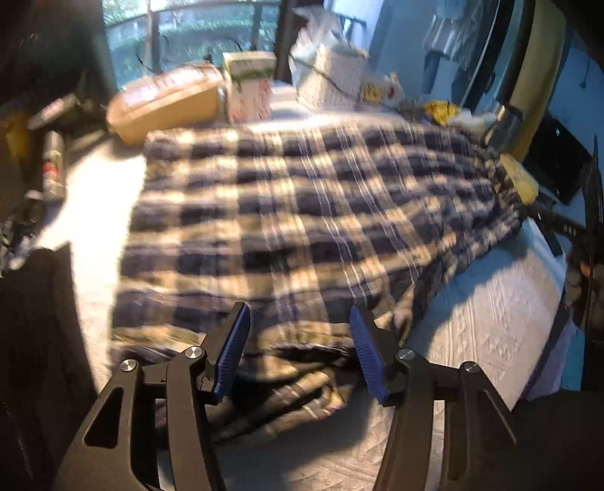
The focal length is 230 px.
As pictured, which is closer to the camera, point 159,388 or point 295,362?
point 159,388

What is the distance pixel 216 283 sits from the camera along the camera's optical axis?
0.446 feet

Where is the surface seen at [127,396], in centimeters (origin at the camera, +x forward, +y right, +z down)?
(4.7, -5.5, 4.6)

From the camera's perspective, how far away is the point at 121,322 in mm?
106

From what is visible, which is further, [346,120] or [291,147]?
[346,120]

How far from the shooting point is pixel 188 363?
0.224 feet

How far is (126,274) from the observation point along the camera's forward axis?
0.126 metres

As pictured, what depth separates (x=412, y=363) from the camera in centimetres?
6.9

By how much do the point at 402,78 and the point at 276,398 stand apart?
2.505m

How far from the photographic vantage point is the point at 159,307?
0.385ft

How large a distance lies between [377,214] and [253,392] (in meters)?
0.158

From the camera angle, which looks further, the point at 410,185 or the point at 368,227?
the point at 410,185

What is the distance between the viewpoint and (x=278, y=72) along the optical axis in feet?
1.293

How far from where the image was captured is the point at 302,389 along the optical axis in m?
0.103

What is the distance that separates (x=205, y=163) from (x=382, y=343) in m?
0.211

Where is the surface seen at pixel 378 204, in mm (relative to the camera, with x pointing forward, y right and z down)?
(189, 67, -38)

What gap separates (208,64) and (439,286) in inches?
15.62
